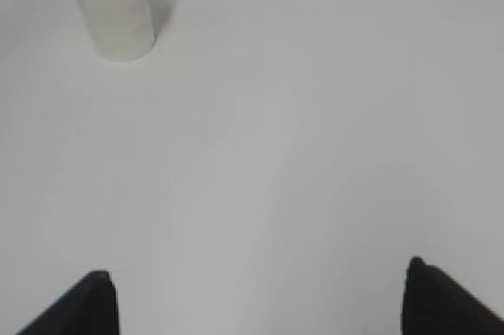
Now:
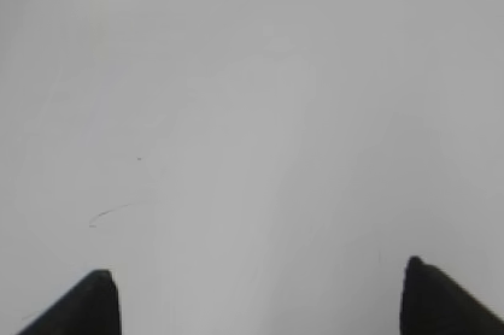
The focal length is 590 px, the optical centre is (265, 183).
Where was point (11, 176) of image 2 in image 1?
[6, 242]
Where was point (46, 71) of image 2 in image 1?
[44, 137]
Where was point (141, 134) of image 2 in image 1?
[136, 201]
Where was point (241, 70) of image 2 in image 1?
[235, 139]
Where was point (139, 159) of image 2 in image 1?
[133, 226]
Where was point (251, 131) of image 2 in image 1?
[244, 200]
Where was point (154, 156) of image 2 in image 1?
[149, 223]
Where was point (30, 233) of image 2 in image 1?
[23, 300]
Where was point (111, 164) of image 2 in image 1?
[106, 231]
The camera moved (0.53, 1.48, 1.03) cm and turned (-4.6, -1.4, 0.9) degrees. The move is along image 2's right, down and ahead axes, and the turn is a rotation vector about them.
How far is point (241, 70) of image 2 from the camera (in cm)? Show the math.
Match in image 1: (235, 139)
Lens distortion: small
With the camera's turn undone = (235, 139) rotated by (4.6, 1.4, -0.9) degrees = (248, 91)
Disparity in y = 91 - 70 = 21 px
Pixels from centre = 91 - 183 = -92 px
Depth = (focal length × move down - pixels from centre × move ahead) / disparity = (590 × 1.48 - (-92) × 1.03) / 21 = (873.2 - (-94.76)) / 21 = 967.96 / 21 = 46.1 cm
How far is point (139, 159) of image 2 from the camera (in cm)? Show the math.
Match in image 1: (133, 226)
Lens distortion: small
With the camera's turn undone = (133, 226) rotated by (4.6, 1.4, -0.9) degrees = (149, 180)
Disparity in y = 180 - 159 = 21 px
Pixels from centre = 180 - 183 = -3 px
Depth = (focal length × move down - pixels from centre × move ahead) / disparity = (590 × 1.48 - (-3) × 1.03) / 21 = (873.2 - (-3.09)) / 21 = 876.29 / 21 = 41.7 cm
